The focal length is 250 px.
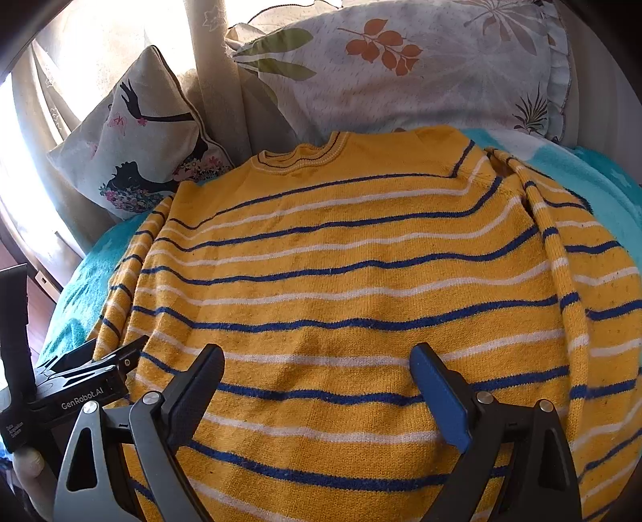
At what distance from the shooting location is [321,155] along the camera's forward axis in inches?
10.48

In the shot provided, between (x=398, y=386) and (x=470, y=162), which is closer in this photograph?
(x=398, y=386)

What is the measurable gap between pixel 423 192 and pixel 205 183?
1.047 feet

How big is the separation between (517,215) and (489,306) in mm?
61

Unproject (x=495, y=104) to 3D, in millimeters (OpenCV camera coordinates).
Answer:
(232, -224, 197)

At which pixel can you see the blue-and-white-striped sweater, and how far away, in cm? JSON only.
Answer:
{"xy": [353, 281], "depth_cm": 14.6}

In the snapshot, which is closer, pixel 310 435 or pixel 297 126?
pixel 310 435

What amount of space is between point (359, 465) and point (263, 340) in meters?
0.088

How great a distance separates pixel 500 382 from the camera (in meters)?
0.081

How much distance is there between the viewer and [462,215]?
0.146 m

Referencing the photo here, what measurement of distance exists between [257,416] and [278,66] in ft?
1.131

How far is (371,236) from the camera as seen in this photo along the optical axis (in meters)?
0.164

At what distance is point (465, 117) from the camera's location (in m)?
0.228

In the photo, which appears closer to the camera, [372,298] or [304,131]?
[372,298]

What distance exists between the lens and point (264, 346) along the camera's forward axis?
13.7 cm

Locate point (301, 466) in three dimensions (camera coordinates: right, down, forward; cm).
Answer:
(-0.7, 8.4, 8.5)

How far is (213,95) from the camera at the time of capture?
0.936 feet

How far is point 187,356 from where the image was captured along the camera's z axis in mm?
145
